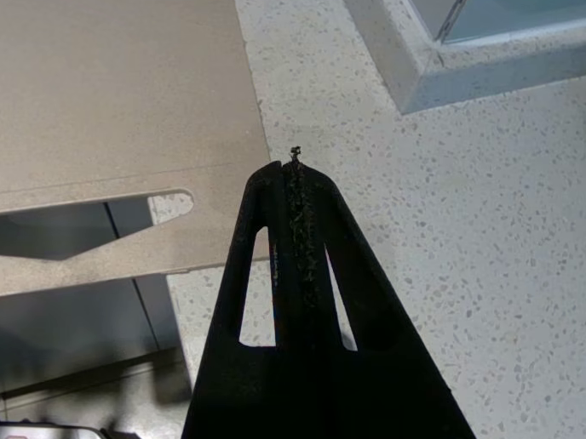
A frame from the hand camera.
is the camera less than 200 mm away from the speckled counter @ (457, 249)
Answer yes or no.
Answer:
no
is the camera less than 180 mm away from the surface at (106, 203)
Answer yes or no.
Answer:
no
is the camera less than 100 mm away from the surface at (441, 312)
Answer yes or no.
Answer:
no
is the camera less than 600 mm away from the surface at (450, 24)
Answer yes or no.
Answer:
yes
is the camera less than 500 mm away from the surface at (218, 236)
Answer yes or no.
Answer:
yes
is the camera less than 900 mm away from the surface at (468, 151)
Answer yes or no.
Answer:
yes
